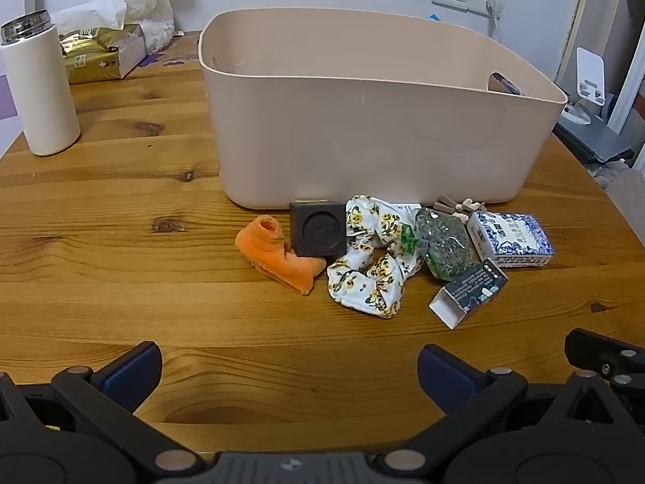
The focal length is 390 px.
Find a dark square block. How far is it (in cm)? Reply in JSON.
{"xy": [317, 230], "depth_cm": 24.7}
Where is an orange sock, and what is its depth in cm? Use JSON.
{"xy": [276, 253], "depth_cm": 23.2}
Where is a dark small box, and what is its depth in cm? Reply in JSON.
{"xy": [470, 294], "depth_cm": 22.6}
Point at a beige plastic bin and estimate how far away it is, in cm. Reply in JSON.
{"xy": [369, 135], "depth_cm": 24.1}
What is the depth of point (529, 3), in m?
0.614
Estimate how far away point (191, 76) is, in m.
0.490
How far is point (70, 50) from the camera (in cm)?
46.4
